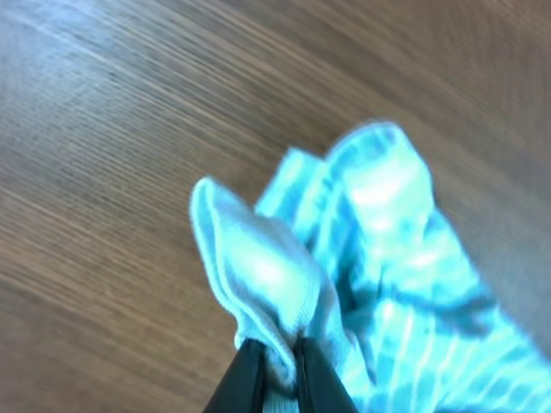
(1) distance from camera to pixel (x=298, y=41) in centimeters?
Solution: Approximately 16.3 centimeters
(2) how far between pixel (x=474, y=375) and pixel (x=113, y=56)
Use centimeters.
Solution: Approximately 21.8 centimeters
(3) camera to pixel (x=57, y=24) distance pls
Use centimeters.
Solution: Approximately 16.1 centimeters
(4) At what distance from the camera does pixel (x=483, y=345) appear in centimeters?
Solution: Approximately 18.3 centimeters
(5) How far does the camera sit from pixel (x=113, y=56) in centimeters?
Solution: Approximately 16.4 centimeters
